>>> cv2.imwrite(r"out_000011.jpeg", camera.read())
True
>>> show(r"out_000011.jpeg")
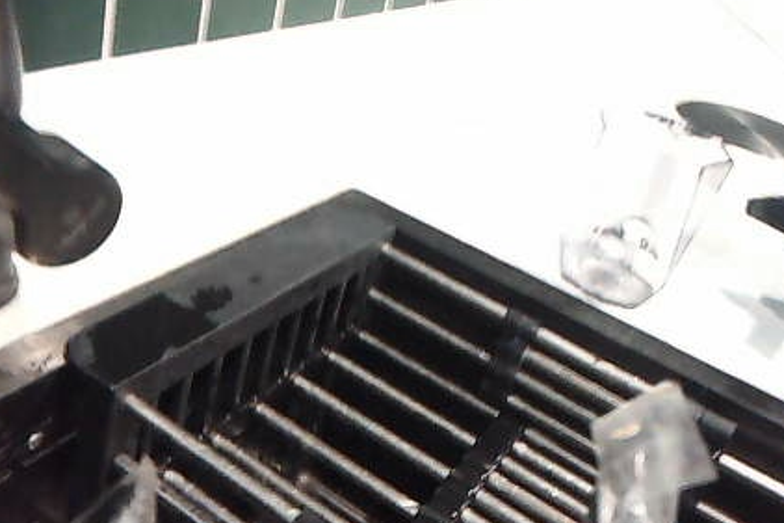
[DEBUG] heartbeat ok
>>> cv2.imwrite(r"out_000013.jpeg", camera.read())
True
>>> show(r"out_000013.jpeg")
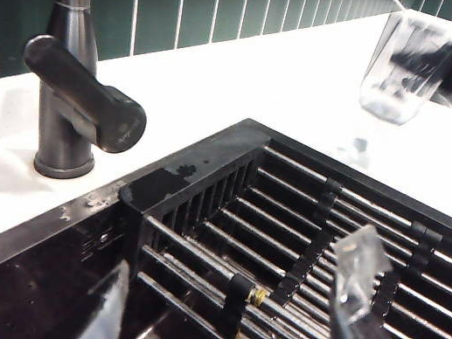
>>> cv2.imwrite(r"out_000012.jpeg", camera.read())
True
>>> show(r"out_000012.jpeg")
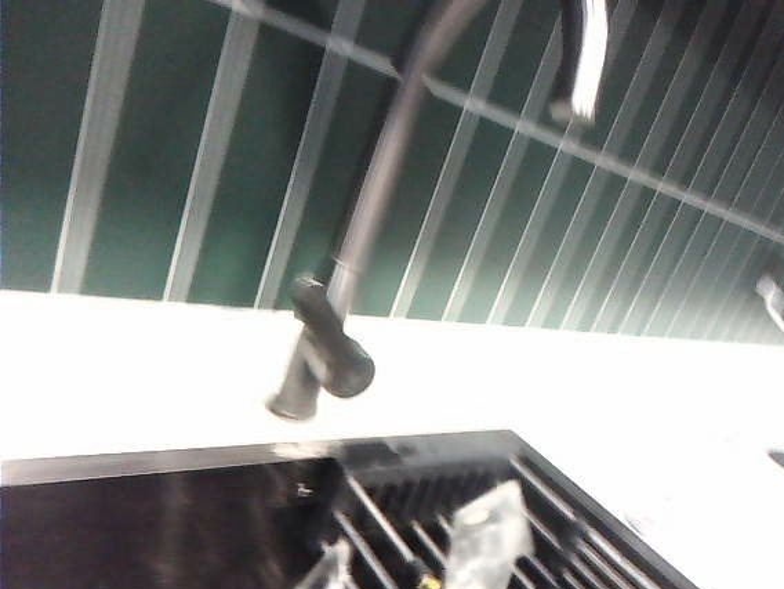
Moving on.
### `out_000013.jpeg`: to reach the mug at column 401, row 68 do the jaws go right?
yep

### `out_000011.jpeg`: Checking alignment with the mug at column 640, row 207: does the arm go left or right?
right

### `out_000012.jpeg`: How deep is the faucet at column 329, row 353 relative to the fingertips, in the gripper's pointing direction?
31.7 cm

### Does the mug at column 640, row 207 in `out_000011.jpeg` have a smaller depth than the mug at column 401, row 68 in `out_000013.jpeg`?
nope

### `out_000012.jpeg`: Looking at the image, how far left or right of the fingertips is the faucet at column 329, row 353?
8.2 cm to the left

